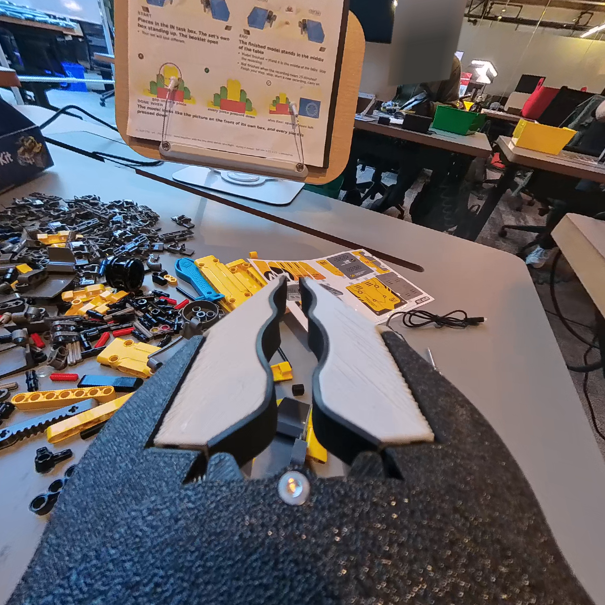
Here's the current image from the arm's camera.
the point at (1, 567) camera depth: 12.0 centimeters.
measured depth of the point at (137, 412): 6.8 centimeters.
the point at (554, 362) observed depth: 28.9 centimeters.
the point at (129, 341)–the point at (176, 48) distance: 41.5 centimeters.
